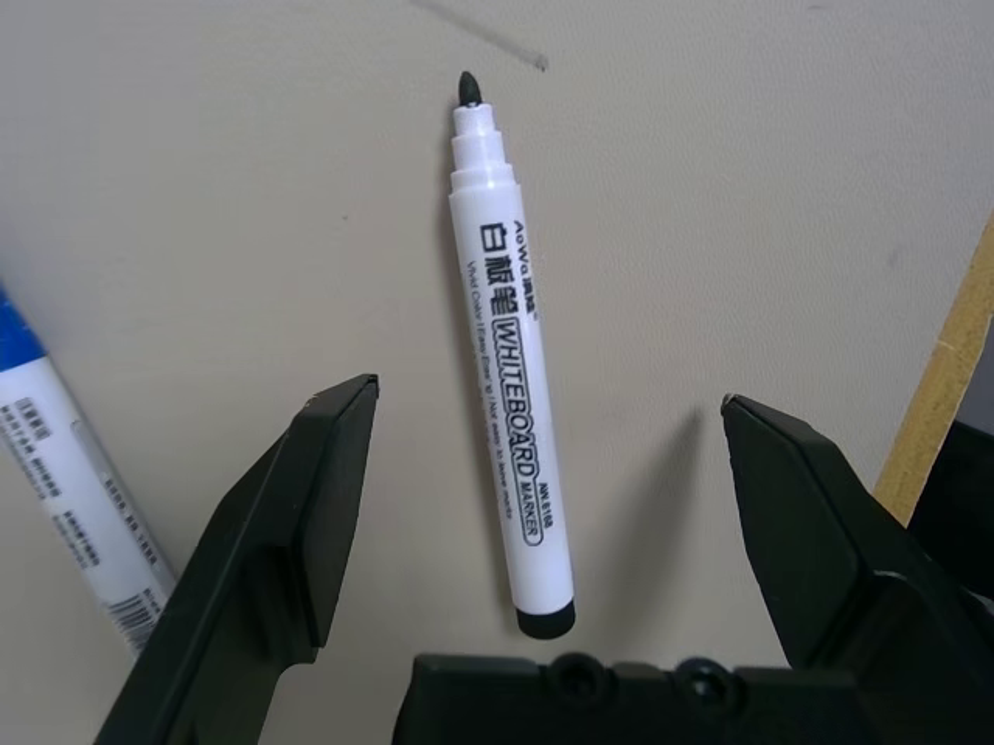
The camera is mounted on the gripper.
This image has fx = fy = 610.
From one end to the other, the black-tipped marker is roughly 4.9 inches.
The black-tipped marker is approximately 0.6 inches in width.
